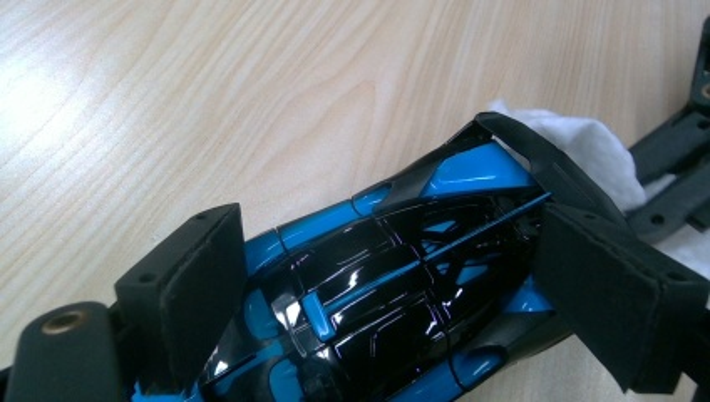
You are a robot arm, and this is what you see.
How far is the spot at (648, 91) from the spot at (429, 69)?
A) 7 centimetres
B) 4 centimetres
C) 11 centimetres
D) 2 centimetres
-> C
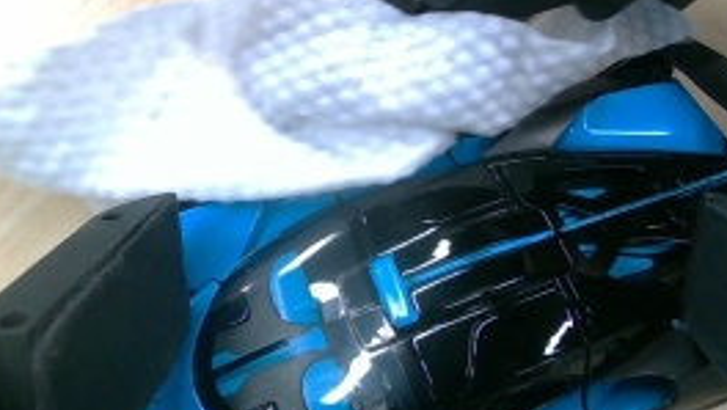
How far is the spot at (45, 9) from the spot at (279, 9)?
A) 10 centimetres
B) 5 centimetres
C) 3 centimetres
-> A
